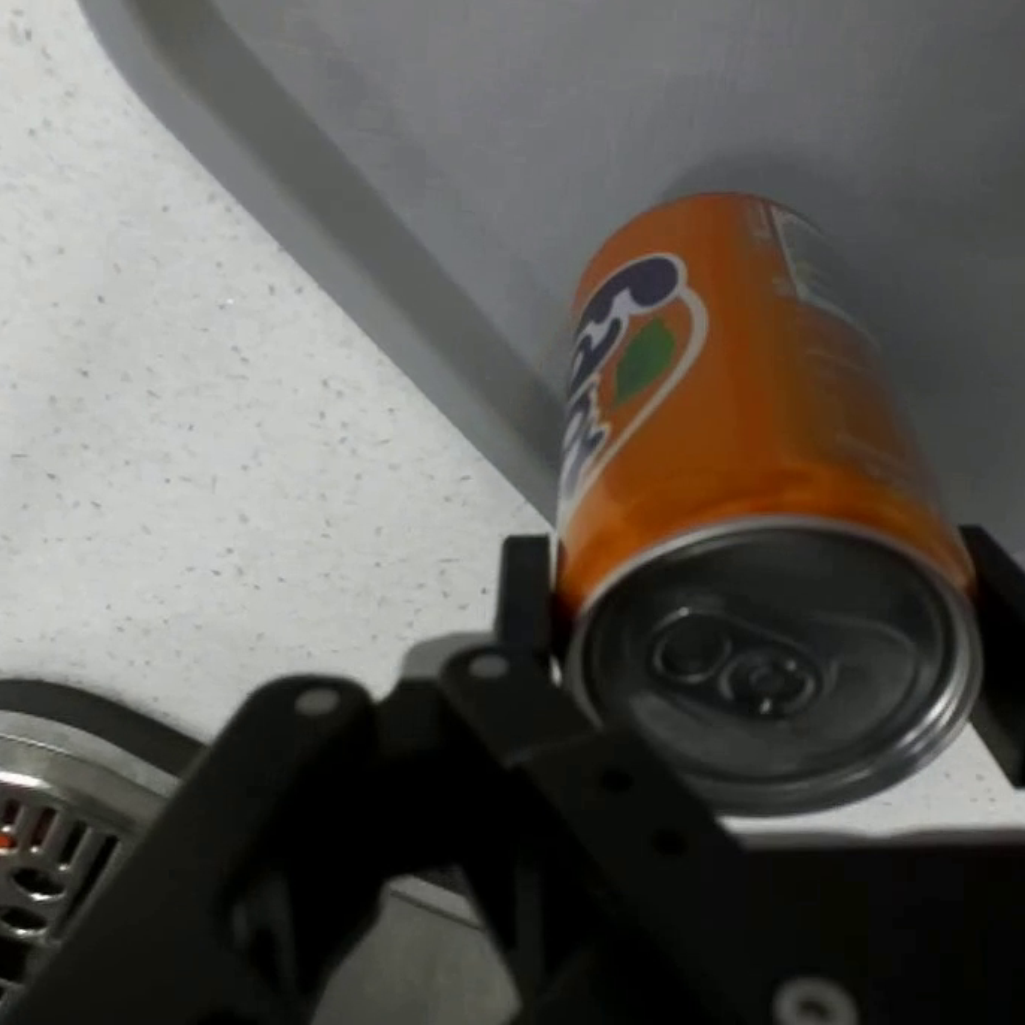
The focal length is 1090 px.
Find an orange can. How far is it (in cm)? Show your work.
Position in the image: (762, 581)
Endpoints: (557, 523), (932, 485)
Apparent size = √((932 - 557)² + (523 - 485)²) = 377 px
True size ≈ 5.2 cm
Depth = focal length × true size / apparent size = 1090 × 5.2 / 377 = 15.0 cm
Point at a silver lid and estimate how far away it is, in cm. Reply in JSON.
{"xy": [776, 649], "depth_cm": 14.9}
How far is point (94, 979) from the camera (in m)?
0.079
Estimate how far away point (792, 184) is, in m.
0.242
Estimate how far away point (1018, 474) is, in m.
0.286
